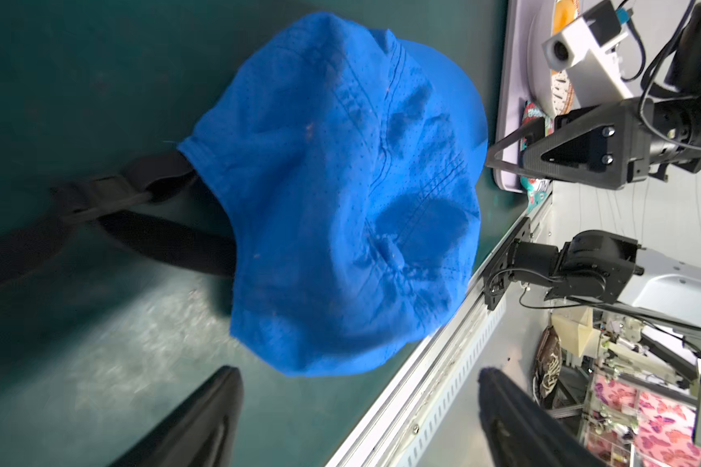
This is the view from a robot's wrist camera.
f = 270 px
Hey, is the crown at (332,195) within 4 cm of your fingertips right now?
no

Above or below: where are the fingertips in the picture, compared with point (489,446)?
above

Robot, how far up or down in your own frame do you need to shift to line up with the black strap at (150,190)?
up by 4.9 cm

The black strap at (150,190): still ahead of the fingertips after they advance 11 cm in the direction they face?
no

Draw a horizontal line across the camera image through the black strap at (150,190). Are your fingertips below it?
yes

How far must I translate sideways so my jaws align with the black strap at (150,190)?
left by 8.8 cm

